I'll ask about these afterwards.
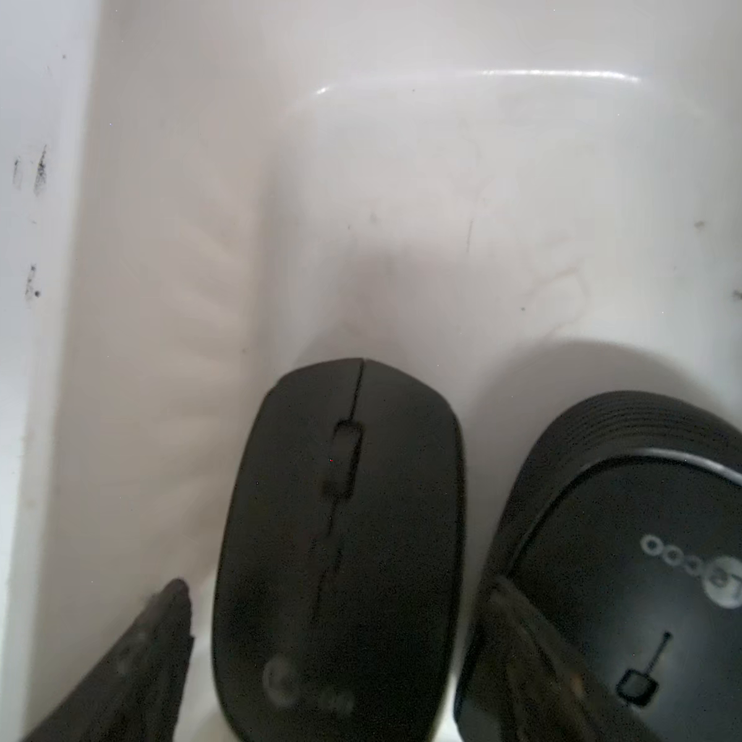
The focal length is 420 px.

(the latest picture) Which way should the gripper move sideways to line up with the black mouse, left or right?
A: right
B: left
A
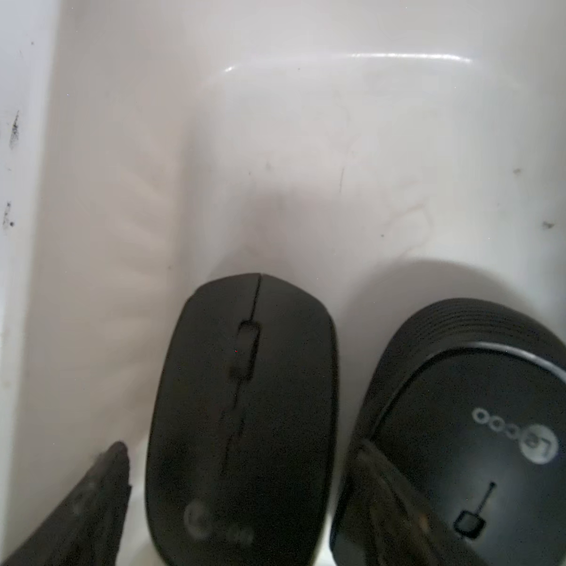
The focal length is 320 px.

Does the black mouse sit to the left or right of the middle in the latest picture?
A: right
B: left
A
